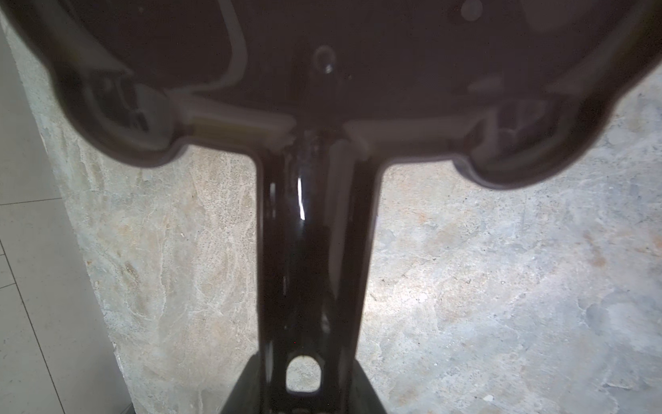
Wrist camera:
The spot at pixel (140, 403) farther than the spot at pixel (244, 177) by?
6.0 centimeters
Okay, how far behind the spot at pixel (252, 377) does the spot at pixel (441, 213) sit?
19.0 centimeters
Do you think the spot at pixel (8, 228) or the spot at pixel (594, 356) is closer to the camera?
the spot at pixel (594, 356)
From this vantage point, how far off is the spot at pixel (598, 367)?
26.0 centimeters
Please give distance of the spot at pixel (441, 213) from the spot at pixel (252, 377).
22.8 centimeters
